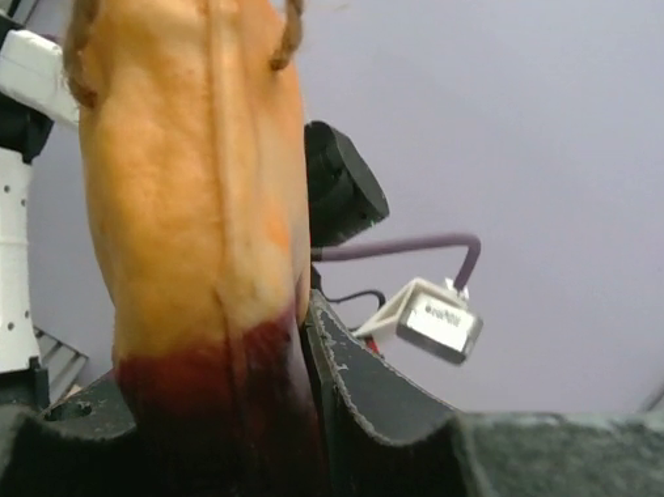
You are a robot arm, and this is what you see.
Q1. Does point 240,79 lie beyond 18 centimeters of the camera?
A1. No.

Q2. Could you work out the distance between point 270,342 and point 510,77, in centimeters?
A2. They're about 73.2 centimeters apart.

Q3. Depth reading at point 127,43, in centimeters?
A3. Depth: 7.3 centimeters.

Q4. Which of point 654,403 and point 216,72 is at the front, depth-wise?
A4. Point 216,72, I think.

